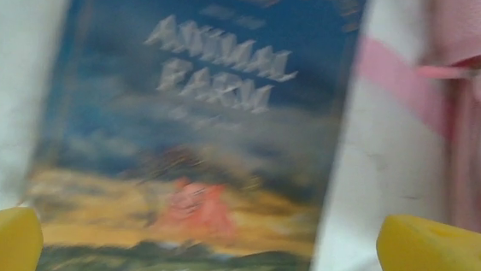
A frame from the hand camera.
- What is the current distance between the fingertips and the book at (199, 136) (inches)? Tell me briefly.
- About 3.5 inches.
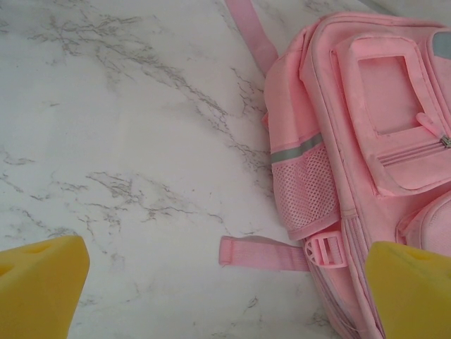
- What is the current distance between the fingertips and the backpack at (366, 141) (inches)? Tell me briefly.
- About 7.7 inches.
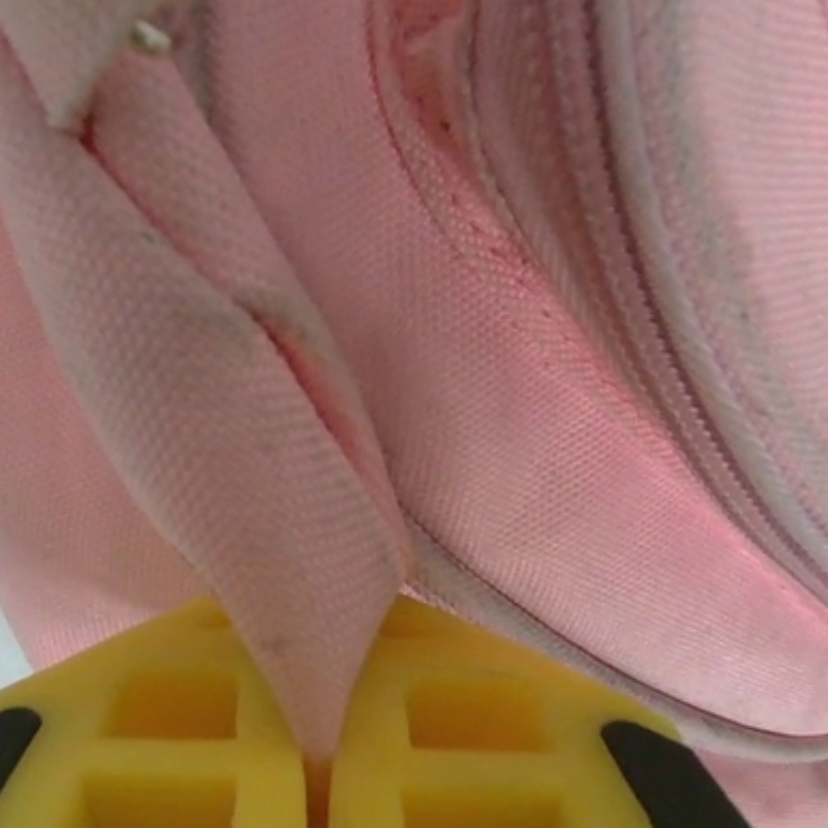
- What is the current distance between the fingertips and the pink strap at (197, 351) (inches)? Tell me briefly.
- About 1.8 inches.
